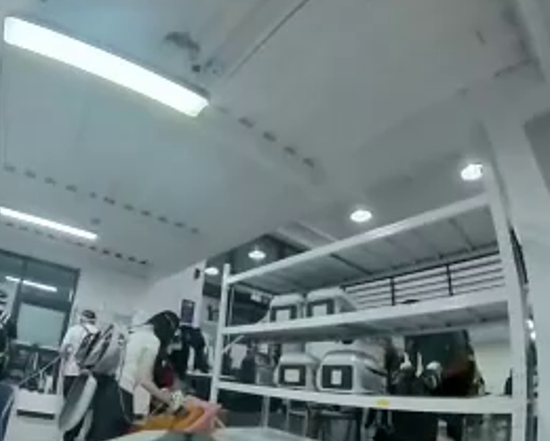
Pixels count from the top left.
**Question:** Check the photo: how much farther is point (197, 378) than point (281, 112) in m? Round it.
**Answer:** The distance from the camera to point (197, 378) minus the distance to point (281, 112) comes out to 2.5 m.

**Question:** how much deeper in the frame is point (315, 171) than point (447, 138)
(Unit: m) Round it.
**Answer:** Measured from the camera, point (315, 171) sits behind point (447, 138) by 0.7 m.

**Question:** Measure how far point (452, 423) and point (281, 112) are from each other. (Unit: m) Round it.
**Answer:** distance from point (452, 423) to point (281, 112) is roughly 2.5 m

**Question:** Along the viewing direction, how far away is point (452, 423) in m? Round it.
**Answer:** Measured from the camera, point (452, 423) is 1.8 m away.

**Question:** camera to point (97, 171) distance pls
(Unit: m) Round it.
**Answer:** From the viewpoint of this photo, point (97, 171) is 2.9 m away.

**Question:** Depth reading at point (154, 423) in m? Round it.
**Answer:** From the look of it, point (154, 423) is 1.9 m from the camera.

